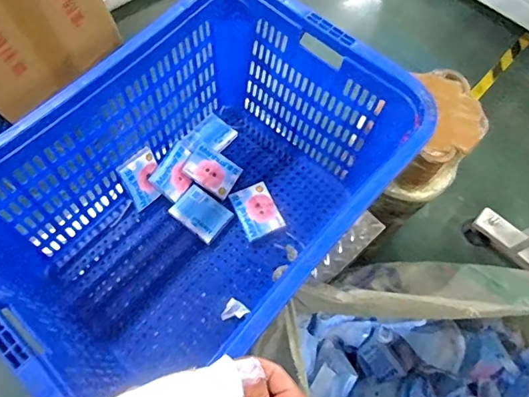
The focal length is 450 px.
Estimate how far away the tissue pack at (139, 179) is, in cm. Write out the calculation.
Edge pixels: (131, 156), (155, 200)
Physical span: about 11.0 cm
Apparent span = sqrt((155 - 131)^2 + (200 - 156)^2) = 50 px
Distance from the camera = focal length * physical span / apparent span = 450 * 11.0 / 50 = 99.0 cm
